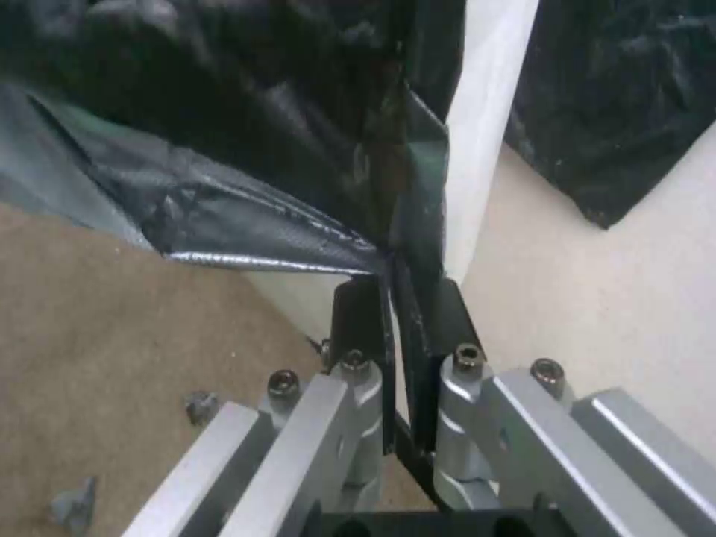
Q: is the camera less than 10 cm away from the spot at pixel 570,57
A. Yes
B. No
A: B
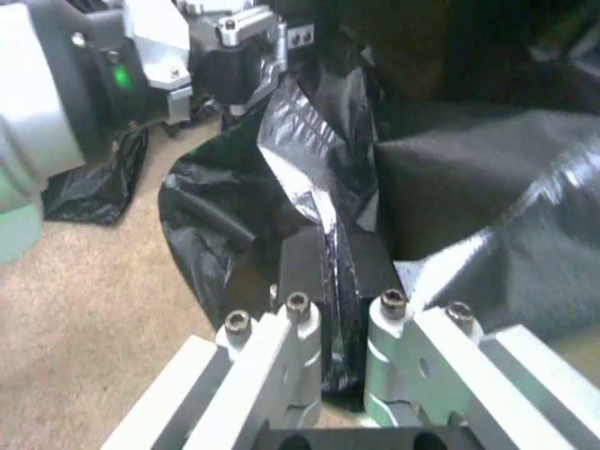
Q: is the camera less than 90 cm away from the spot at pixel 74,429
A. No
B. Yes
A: B
